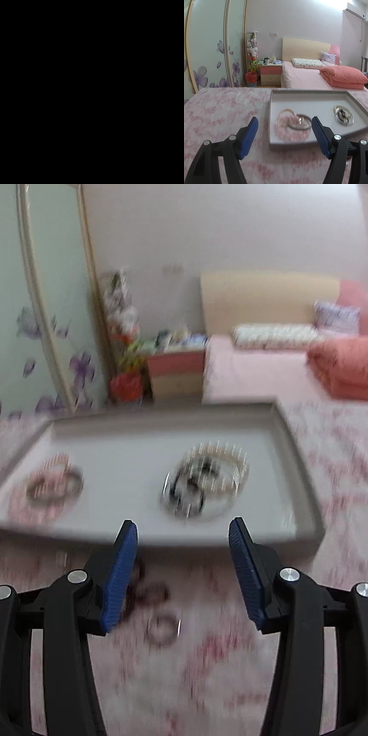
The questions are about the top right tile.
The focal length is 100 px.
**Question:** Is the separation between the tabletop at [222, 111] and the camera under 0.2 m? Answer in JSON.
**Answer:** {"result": false}

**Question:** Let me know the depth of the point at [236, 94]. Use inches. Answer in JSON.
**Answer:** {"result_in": 14.8}

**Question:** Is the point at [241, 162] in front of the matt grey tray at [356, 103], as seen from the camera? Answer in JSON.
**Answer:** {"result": true}

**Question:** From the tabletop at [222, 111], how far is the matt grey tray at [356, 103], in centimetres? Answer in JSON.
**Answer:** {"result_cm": 48.2}

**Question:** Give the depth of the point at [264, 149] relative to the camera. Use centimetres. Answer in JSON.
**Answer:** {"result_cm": 17.9}

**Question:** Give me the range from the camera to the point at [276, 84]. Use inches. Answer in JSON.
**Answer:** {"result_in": 80.9}

